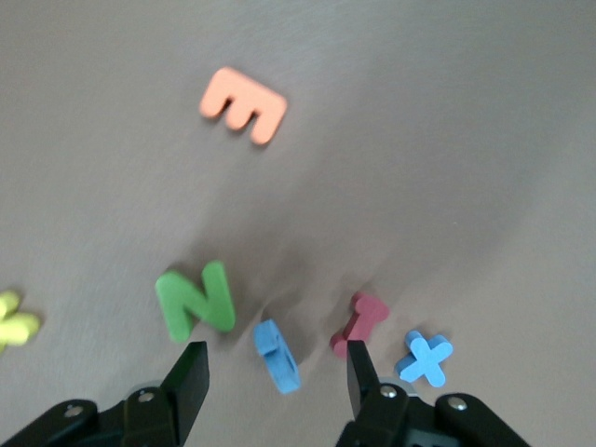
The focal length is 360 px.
How should the jaws travel relative to themselves to get to the red letter at (x=361, y=321)? -> Right by 39 millimeters, up by 15 millimeters, forward by 4 millimeters.
At what distance from the camera does the small blue letter at (x=277, y=355) appear? -> Around 164 millimeters.
